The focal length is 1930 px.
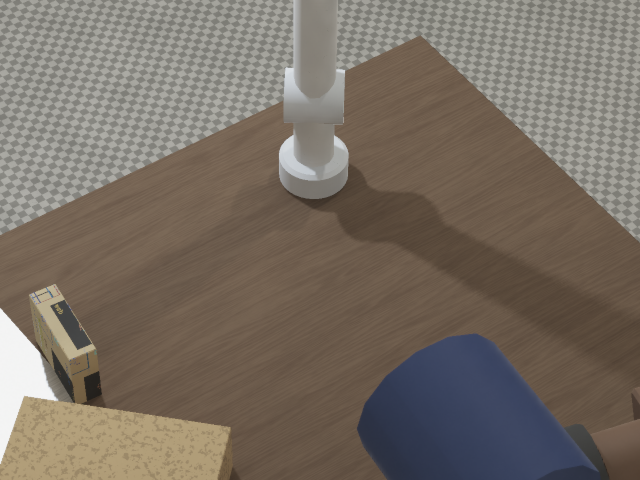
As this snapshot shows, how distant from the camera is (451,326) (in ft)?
6.040

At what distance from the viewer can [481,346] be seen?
123.9cm

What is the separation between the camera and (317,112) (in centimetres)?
186.3

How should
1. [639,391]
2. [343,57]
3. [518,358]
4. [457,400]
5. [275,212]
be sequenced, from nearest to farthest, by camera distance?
[457,400] < [639,391] < [518,358] < [275,212] < [343,57]

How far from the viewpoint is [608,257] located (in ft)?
6.236

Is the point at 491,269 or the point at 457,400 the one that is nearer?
the point at 457,400

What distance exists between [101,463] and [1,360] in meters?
0.200

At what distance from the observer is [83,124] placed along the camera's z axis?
2.918 metres

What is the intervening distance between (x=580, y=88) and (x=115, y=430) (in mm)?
1478

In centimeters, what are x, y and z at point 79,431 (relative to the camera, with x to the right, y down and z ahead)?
(-21.0, 16.7, 168.2)

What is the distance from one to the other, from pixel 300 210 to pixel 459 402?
2.483ft

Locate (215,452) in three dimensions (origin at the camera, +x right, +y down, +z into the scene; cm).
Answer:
(-9.0, 18.4, 166.9)

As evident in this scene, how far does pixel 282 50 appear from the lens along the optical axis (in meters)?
3.030

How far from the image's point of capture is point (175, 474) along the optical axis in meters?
1.653

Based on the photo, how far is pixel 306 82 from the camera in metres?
1.843

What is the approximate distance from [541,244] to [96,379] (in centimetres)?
46.5

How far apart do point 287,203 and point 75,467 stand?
40.9 centimetres

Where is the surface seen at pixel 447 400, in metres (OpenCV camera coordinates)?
(0.079, 0.100, 1.202)

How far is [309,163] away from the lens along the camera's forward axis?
192.6 centimetres

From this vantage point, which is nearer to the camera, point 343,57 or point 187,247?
point 187,247

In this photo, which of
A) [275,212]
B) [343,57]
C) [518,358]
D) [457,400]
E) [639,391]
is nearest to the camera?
[457,400]

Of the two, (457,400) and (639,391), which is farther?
(639,391)

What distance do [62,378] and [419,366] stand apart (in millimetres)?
636
